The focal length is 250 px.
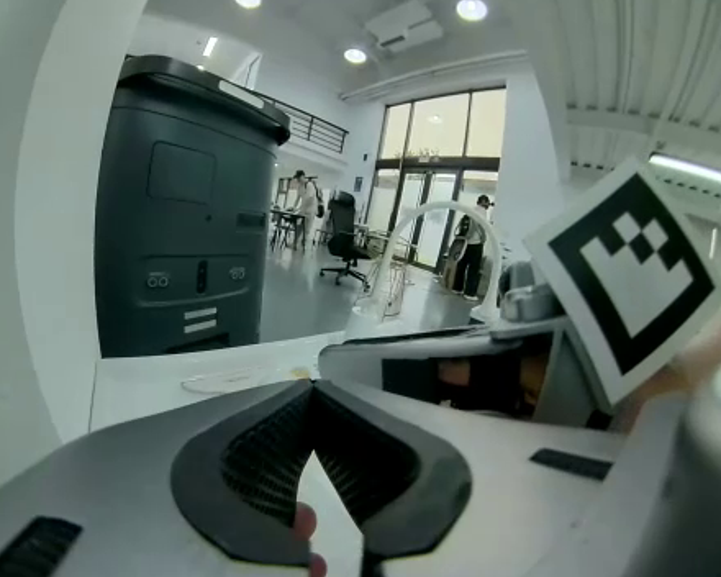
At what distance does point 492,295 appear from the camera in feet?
1.416

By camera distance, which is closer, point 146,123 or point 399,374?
point 399,374

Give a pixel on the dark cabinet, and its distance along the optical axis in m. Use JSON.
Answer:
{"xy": [187, 240], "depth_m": 0.469}

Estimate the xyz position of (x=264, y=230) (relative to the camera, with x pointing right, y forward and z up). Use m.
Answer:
(-0.285, 0.687, 0.175)

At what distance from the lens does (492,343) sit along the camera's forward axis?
98 mm

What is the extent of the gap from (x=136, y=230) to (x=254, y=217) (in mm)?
323

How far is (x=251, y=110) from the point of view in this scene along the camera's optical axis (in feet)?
1.491

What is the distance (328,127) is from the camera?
17.166ft

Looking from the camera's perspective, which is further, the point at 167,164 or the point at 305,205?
the point at 305,205

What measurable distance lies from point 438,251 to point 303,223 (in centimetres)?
276.7

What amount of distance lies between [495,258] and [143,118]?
0.720 metres

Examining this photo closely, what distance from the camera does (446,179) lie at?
15.687ft

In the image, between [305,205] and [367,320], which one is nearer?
[367,320]

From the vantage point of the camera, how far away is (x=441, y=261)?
498.2 cm

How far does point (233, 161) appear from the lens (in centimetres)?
50.7

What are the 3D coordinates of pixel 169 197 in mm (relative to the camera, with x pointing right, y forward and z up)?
(-398, 399, 191)

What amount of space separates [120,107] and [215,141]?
22.5 cm

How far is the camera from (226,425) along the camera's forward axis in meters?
0.066
